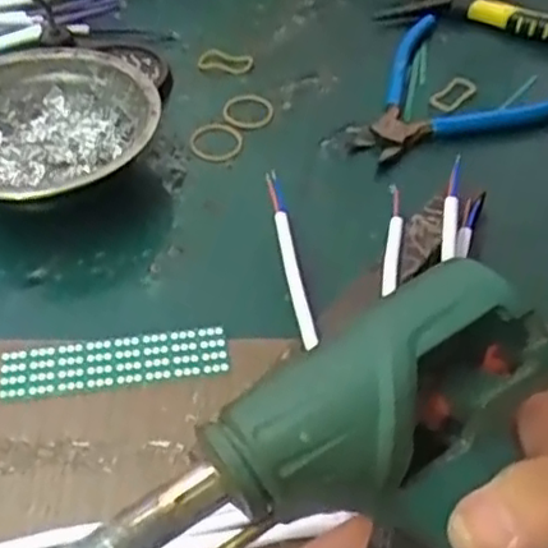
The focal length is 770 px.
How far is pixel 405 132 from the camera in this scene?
0.448 metres

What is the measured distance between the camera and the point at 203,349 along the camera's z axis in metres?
0.349

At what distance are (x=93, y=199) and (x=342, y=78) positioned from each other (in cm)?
17.6

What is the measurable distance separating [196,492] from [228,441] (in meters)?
0.015

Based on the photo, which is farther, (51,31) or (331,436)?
(51,31)

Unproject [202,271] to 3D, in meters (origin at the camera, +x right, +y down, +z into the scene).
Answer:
(-0.037, -0.001, 0.402)

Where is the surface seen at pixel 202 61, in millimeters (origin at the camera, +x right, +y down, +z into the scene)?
(-46, -136, 503)

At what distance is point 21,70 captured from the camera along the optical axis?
447 mm

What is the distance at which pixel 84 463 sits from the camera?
12.16 inches

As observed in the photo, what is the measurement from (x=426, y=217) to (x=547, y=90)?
0.614ft

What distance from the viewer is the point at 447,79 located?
1.600 ft

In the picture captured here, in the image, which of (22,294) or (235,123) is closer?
(22,294)

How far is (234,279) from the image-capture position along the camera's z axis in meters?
0.402

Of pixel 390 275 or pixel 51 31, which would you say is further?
pixel 51 31

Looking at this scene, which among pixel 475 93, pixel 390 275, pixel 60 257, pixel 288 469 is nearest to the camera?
pixel 288 469

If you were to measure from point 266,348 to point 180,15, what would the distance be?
0.282 meters

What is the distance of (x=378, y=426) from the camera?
7.21 inches

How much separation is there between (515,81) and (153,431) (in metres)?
0.333

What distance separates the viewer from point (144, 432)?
0.320m

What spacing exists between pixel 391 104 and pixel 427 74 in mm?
43

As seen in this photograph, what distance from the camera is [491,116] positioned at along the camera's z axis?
17.86 inches

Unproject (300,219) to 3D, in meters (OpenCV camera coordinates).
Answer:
(0.014, -0.030, 0.423)

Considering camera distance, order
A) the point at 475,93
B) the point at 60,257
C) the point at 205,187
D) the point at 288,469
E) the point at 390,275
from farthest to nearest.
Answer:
the point at 475,93 → the point at 205,187 → the point at 60,257 → the point at 390,275 → the point at 288,469
